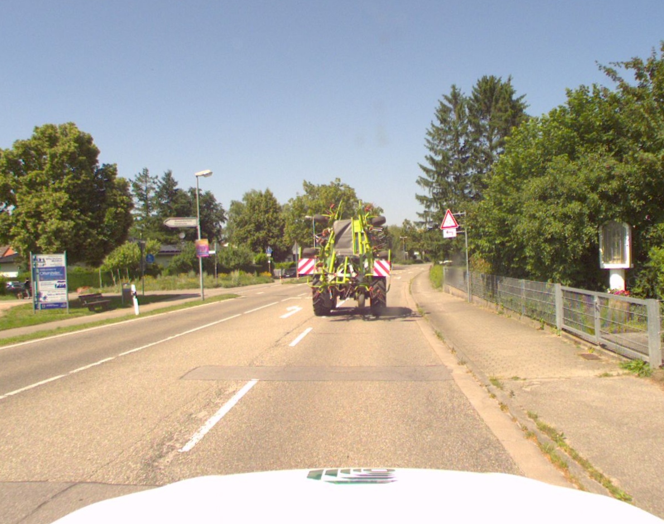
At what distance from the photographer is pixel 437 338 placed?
37.2 ft

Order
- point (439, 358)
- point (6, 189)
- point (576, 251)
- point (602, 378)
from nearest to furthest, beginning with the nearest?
point (602, 378), point (439, 358), point (576, 251), point (6, 189)

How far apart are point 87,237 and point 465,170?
39830 mm

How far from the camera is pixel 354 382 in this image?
285 inches

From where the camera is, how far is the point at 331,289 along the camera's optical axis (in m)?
15.1

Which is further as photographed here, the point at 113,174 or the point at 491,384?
the point at 113,174

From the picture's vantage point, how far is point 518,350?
9192 mm

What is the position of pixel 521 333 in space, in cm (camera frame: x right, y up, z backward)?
(397, -146, -1113)

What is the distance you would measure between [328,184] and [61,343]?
49350mm

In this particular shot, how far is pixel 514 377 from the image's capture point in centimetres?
706

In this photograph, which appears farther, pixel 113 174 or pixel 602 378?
pixel 113 174

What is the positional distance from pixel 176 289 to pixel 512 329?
114ft

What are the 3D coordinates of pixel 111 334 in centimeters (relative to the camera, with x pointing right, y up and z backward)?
(-539, -176, -1348)

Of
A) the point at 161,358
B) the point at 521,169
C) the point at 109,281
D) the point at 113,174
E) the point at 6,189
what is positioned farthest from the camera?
the point at 109,281

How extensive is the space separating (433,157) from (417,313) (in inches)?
1451

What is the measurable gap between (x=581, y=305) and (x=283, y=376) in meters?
5.42

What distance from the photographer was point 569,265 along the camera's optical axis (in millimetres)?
11011

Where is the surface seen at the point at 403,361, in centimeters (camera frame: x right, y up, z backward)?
(118, -160, -875)

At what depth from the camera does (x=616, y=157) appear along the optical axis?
443 inches

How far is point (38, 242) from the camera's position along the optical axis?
84.4 feet

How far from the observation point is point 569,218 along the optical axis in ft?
35.0

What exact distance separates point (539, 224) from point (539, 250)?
27.8 inches

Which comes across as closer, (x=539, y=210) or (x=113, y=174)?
(x=539, y=210)
